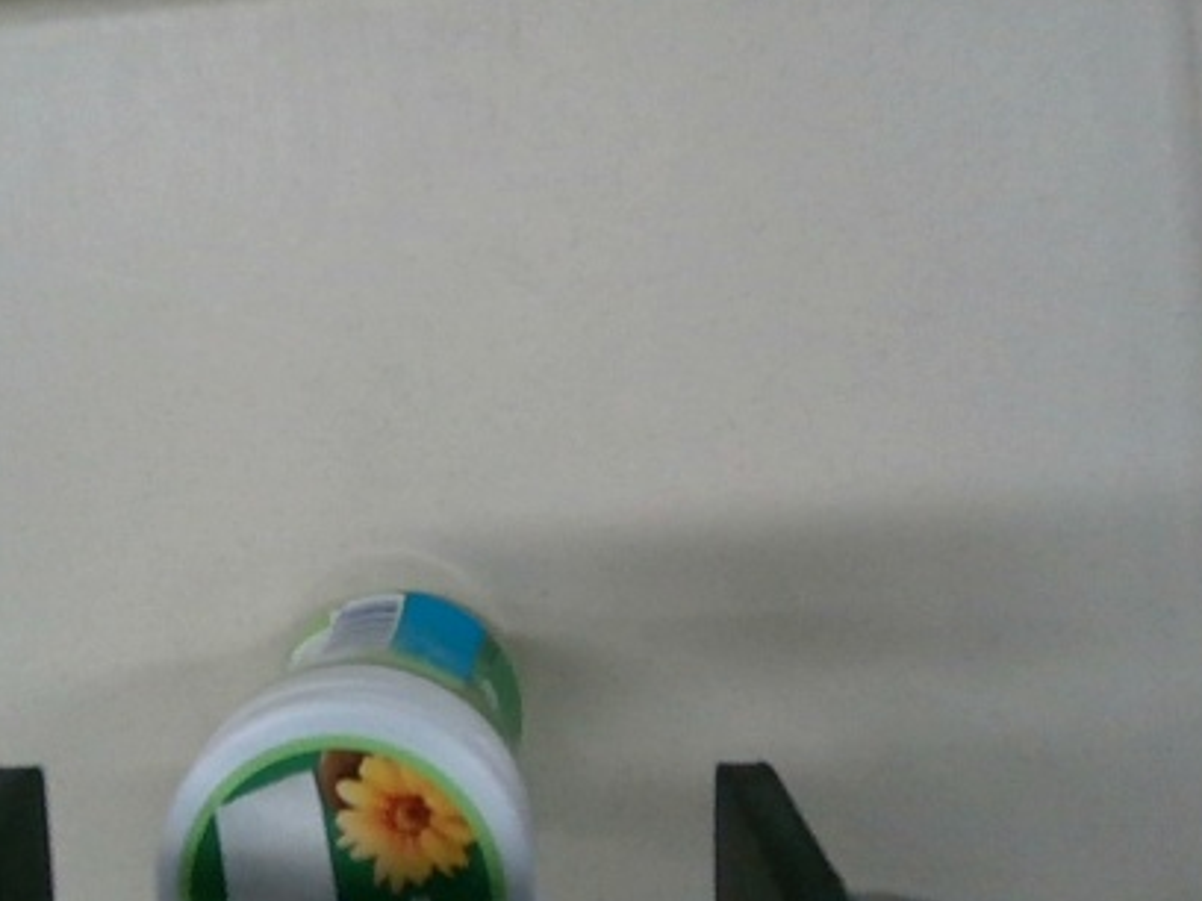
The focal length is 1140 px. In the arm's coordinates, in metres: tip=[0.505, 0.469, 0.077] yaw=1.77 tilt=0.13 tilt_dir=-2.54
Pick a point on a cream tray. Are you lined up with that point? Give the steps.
Cream tray: pixel (387, 266)
Going straight down, the gripper lands at: (387, 774)
Offset right in the picture ≈ -0.009 m
Offset up in the picture ≈ 0.077 m
Picture right, in the arm's axes = (cos(yaw), sin(yaw)) = (cos(1.77), sin(1.77)) = (-0.198, 0.980)
Picture up, in the arm's axes = (-sin(yaw), cos(yaw)) = (-0.980, -0.198)
Move = offset right * picture right + offset up * picture up = -0.009 * (-0.198, 0.980) + 0.077 * (-0.980, -0.198) = (-0.074, -0.024) m
New position = tip + move = (0.505, 0.469) + (-0.074, -0.024) = (0.431, 0.445) m
Distance to move = sqrt((-0.074)^2 + (-0.024)^2) = 0.078 m
Lined up (within 0.02 m)? 0.078 >= 0.02, so no
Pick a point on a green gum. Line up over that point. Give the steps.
Green gum: pixel (349, 867)
Going straight down, the gripper lands at: (387, 774)
Offset right in the picture ≈ -0.006 m
Offset up in the picture ≈ -0.013 m
Picture right, in the arm's axes = (cos(yaw), sin(yaw)) = (cos(1.77), sin(1.77)) = (-0.198, 0.980)
Picture up, in the arm's axes = (-sin(yaw), cos(yaw)) = (-0.980, -0.198)
Move = offset right * picture right + offset up * picture up = -0.006 * (-0.198, 0.980) + (-0.013) * (-0.980, -0.198) = (0.014, -0.003) m
New position = tip + move = (0.505, 0.469) + (0.014, -0.003) = (0.519, 0.466) m
Distance to move = sqrt(0.014^2 + (-0.003)^2) = 0.014 m
Lined up to begin with (within 0.02 m)? 0.014 < 0.02, so yes
